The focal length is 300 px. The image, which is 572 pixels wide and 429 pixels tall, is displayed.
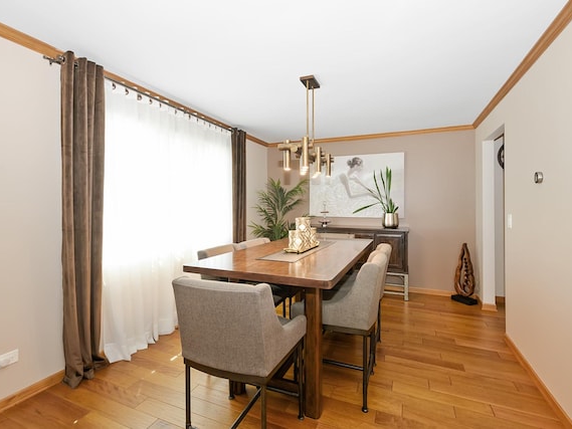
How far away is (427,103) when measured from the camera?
323cm

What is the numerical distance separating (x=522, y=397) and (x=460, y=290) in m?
2.11

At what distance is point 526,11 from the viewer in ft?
5.70

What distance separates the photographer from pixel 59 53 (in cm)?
211

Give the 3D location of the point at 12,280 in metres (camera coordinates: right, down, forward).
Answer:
(-1.78, 0.43, 1.88)

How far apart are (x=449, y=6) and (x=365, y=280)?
1.65m

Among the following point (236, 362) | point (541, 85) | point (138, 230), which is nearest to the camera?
point (236, 362)

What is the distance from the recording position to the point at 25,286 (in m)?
1.95

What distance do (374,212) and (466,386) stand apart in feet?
8.90

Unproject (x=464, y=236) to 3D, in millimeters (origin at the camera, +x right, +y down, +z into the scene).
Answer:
(2477, 306, 4147)

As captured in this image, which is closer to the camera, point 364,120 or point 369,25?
point 369,25

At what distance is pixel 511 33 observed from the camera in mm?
1957

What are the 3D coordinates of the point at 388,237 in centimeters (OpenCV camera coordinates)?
(139, 31, 405)

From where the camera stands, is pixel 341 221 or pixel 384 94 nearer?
pixel 384 94

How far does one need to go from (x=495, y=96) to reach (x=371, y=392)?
299 centimetres

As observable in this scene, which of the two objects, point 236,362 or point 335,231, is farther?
point 335,231

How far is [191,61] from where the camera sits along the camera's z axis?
7.51 ft

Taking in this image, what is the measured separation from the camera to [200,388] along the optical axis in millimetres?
2084

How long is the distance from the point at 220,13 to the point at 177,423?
2.43m

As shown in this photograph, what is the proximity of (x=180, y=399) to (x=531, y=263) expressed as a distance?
269 centimetres

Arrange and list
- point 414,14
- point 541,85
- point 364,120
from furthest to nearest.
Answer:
point 364,120, point 541,85, point 414,14

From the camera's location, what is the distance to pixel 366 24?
1843 millimetres

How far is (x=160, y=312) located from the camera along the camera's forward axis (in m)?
2.99
